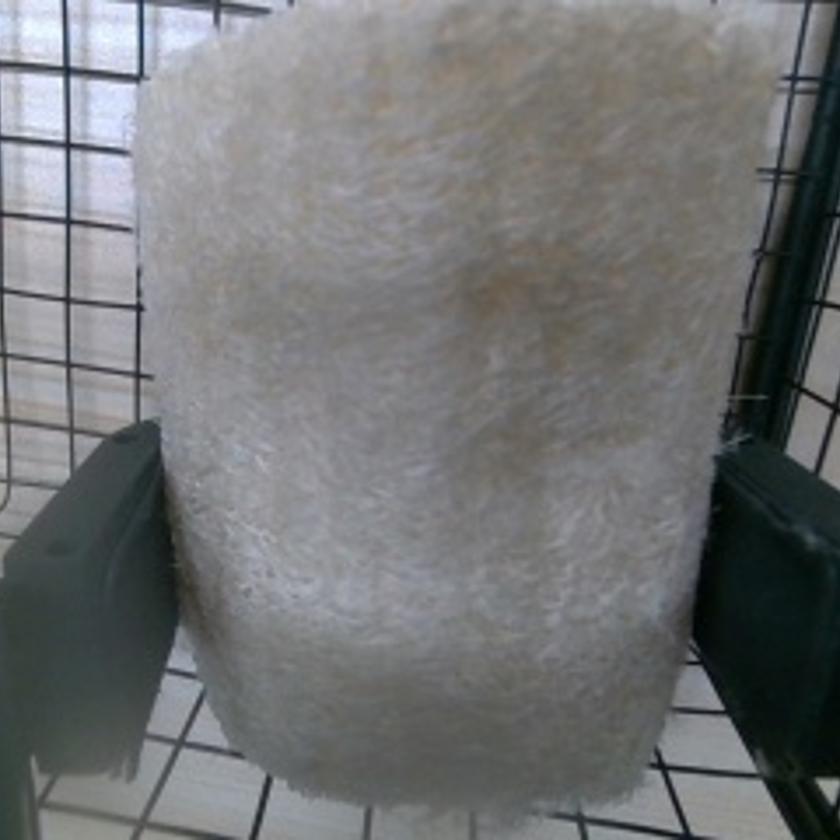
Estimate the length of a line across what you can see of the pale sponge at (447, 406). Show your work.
True span ≈ 5.2 cm
Edges: (162, 406), (719, 406)
Span in pixels = 719 - 162 = 557 px
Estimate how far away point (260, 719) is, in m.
0.08
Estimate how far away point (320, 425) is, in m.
0.06
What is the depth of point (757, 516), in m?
0.08
